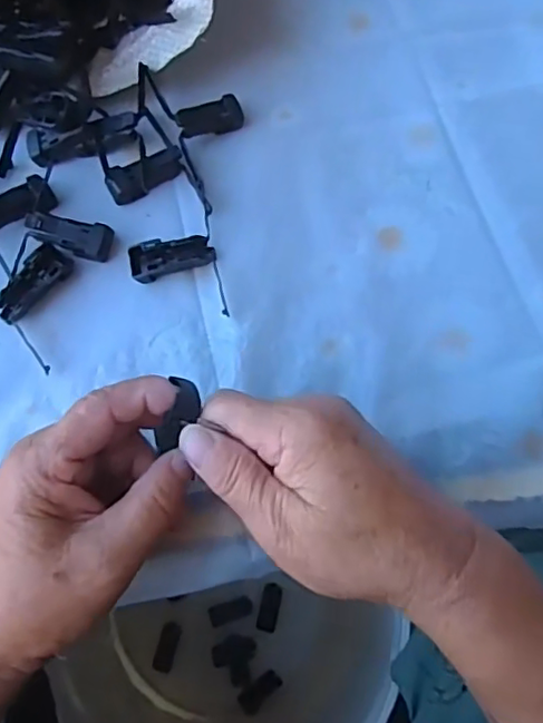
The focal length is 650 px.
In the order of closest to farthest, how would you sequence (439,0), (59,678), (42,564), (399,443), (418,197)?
(42,564) < (399,443) < (418,197) < (439,0) < (59,678)

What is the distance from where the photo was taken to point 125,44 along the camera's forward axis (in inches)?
15.09

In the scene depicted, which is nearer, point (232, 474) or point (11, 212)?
point (232, 474)

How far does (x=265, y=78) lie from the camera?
40.3cm

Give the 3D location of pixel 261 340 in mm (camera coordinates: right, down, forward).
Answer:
(-6, -13, 353)

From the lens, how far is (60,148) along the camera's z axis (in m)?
0.371

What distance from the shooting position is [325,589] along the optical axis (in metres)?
0.265

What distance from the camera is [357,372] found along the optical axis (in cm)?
35.5

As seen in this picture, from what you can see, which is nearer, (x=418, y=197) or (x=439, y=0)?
(x=418, y=197)

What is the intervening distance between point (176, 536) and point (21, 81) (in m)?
0.276

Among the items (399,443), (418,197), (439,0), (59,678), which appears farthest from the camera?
(59,678)

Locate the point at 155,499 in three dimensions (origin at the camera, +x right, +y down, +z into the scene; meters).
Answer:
(-0.048, 0.055, 0.273)

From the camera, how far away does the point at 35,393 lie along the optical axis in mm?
341

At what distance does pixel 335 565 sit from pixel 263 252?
0.178 meters

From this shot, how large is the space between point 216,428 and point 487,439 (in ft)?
0.490

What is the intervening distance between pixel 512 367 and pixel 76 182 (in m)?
0.273

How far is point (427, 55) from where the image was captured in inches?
16.41

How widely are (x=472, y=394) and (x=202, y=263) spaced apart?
0.529 feet

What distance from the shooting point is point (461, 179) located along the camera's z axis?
0.394m

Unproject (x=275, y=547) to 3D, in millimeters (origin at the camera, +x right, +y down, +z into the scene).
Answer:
(1, 70, 265)

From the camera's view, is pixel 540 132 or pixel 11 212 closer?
pixel 11 212

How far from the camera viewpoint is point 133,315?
14.18 inches

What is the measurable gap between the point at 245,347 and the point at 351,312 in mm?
64
